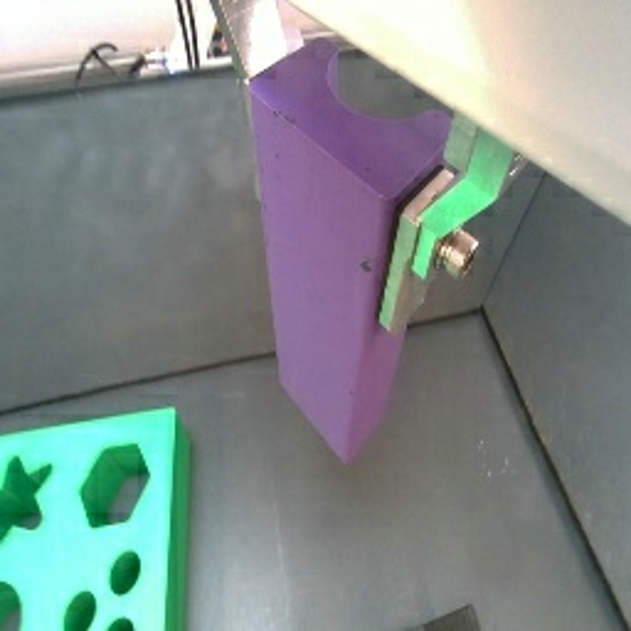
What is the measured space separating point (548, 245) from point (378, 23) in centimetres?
37.7

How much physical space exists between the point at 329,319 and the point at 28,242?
0.338 meters

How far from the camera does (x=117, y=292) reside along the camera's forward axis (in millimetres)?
372

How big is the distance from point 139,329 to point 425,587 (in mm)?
311

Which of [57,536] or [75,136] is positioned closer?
[57,536]

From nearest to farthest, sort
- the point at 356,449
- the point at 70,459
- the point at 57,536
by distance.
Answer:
the point at 356,449, the point at 57,536, the point at 70,459

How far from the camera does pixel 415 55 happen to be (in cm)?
7.3

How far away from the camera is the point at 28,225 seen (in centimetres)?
35.3

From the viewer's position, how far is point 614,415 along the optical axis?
31.2 cm

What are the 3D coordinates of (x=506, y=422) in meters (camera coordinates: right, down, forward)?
(0.192, 0.076, 0.371)

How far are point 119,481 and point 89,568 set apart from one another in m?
0.074

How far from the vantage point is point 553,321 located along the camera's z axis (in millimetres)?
362

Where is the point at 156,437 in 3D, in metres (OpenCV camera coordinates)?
(-0.124, 0.073, 0.313)

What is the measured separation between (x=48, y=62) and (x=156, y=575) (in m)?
0.789

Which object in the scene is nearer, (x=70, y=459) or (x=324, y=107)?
(x=324, y=107)

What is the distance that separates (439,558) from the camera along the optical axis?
31.6 centimetres

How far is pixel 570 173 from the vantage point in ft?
0.216

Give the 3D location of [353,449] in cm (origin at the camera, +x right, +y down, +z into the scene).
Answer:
(2.6, 5.7, 22.4)

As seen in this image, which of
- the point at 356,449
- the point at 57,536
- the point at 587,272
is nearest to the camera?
the point at 356,449

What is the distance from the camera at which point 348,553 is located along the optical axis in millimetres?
319

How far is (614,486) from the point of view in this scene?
306 mm

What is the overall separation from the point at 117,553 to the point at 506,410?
352mm
